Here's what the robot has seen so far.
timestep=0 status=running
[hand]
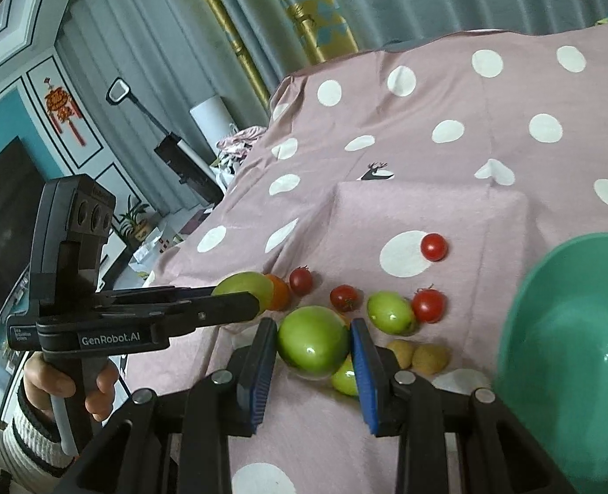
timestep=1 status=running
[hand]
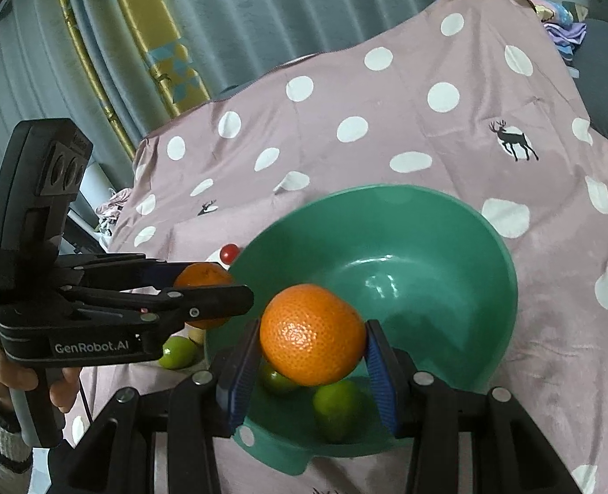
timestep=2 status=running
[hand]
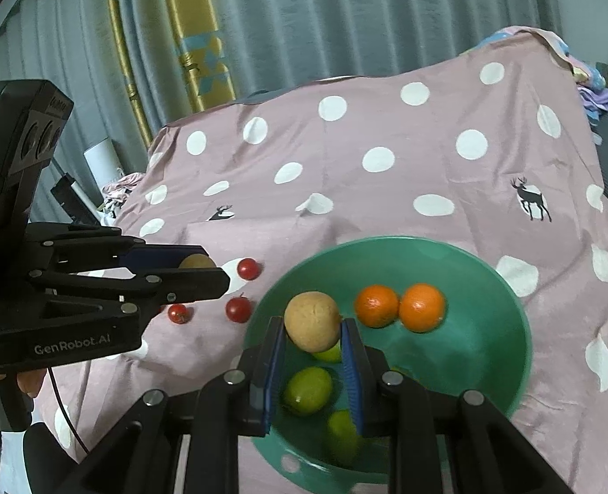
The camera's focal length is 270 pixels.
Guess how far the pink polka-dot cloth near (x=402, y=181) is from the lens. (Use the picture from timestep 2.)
47.2 cm from the camera.
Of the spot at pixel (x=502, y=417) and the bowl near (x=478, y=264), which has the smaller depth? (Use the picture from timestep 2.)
The spot at pixel (x=502, y=417) sits closer.
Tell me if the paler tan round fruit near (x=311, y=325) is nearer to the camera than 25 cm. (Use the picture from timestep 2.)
Yes
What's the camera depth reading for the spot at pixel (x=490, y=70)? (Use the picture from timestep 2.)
The camera is 38.8 cm from the spot at pixel (x=490, y=70).
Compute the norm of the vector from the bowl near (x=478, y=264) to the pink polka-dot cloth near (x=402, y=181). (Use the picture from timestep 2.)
Straight line: 31.5 cm.
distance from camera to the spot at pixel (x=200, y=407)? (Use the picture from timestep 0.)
It's about 6.1 cm away.
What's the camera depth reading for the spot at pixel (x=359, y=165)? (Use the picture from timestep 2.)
Its depth is about 54.6 cm.
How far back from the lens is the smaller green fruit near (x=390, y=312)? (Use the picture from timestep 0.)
Estimated at 21.3 cm.
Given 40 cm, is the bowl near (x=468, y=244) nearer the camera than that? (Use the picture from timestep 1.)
Yes
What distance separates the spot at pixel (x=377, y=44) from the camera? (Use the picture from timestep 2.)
That's 78.2 cm.
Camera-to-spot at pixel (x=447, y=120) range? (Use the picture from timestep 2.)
The depth is 46.7 cm.
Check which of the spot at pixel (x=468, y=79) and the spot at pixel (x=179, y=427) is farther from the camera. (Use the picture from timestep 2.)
The spot at pixel (x=468, y=79) lies farther out.
